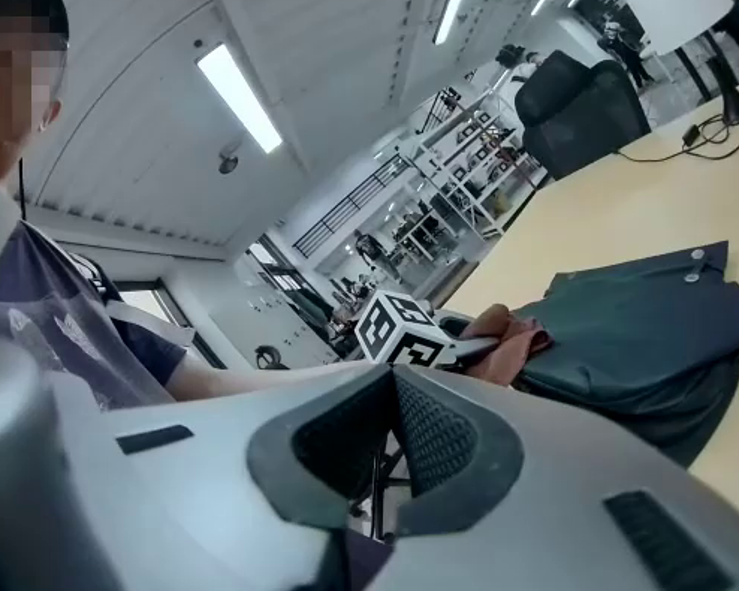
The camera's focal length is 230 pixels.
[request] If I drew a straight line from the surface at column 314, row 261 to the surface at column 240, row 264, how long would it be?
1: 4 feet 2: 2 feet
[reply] 1: 4 feet
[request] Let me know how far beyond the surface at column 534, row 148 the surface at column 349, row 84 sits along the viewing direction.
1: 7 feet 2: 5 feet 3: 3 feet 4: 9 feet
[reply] 2: 5 feet
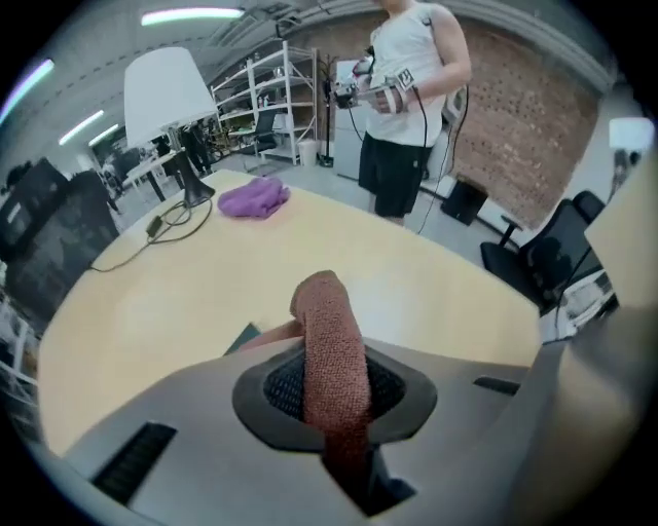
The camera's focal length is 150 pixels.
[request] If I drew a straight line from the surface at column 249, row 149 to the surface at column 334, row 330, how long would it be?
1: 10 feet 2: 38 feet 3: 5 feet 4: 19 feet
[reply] 1: 10 feet
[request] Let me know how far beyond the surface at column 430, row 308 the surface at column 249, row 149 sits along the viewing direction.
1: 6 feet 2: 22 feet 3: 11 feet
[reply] 1: 6 feet
